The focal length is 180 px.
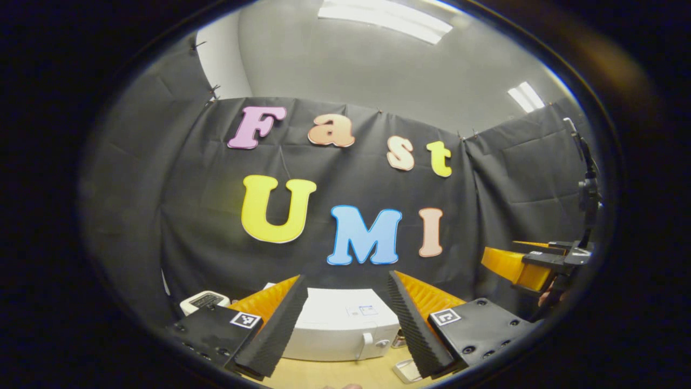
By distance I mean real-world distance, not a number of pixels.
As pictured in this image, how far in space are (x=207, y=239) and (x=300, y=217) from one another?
47.0 centimetres

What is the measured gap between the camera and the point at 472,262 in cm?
77.6

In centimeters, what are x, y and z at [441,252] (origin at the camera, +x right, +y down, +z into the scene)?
(55.5, 35.4, 83.5)

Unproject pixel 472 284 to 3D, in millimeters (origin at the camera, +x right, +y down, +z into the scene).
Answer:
(783, 607, 716)

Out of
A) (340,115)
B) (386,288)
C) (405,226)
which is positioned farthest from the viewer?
(340,115)

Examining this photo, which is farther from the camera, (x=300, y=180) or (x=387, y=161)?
(x=387, y=161)

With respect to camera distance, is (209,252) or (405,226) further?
(405,226)

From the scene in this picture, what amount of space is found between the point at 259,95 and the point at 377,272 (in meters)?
3.038

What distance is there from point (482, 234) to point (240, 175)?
4.546 ft

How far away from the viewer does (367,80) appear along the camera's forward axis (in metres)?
1.775

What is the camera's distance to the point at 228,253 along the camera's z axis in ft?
1.952

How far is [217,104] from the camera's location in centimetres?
78.6

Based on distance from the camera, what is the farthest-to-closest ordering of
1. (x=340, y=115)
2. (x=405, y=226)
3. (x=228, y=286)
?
(x=340, y=115)
(x=405, y=226)
(x=228, y=286)

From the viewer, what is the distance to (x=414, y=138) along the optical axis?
3.466 feet

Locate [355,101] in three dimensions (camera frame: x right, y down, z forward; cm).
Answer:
(14.9, -159.1, 214.9)

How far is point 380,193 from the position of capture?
87.3 centimetres

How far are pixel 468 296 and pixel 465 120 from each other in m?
2.722

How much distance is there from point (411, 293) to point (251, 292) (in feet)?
2.487

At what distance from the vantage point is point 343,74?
172.5 centimetres

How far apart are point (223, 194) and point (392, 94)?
93.69 inches

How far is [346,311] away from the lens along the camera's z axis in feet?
1.409

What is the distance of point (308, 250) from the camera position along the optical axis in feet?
2.322

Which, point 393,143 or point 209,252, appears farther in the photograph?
point 393,143
